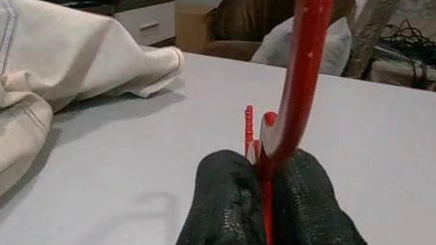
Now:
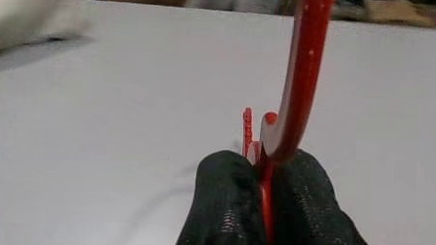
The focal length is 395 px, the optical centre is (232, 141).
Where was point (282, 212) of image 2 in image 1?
on the gripper
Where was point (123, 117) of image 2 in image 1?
hidden
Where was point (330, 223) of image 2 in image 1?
on the gripper
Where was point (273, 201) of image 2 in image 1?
on the gripper
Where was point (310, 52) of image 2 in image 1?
on the gripper
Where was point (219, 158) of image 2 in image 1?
on the gripper
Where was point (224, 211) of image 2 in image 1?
on the gripper
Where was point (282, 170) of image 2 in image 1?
on the gripper
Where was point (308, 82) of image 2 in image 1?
on the gripper
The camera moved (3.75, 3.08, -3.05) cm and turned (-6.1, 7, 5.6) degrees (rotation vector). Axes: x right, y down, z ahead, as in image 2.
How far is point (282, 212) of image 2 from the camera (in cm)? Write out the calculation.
Match in image 1: it moves with the camera, so can't triangulate
Estimated depth ≈ 7.3 cm
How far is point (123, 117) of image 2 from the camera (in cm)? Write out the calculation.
Match in image 1: hidden, so can't triangulate
Estimated depth ≈ 33.2 cm
